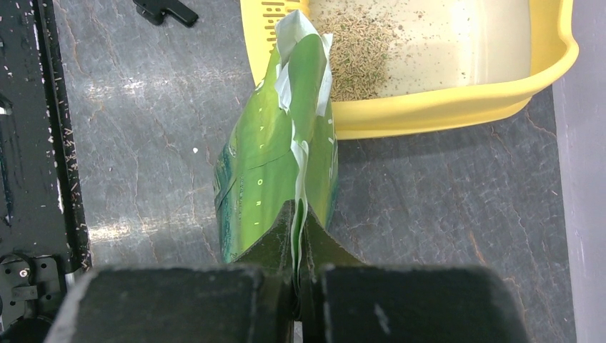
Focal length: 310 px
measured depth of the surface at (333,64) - 420 mm.
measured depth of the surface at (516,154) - 476 mm.
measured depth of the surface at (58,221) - 393 mm.
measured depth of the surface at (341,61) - 420 mm.
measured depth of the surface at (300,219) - 118 mm.
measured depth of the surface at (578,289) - 493 mm.
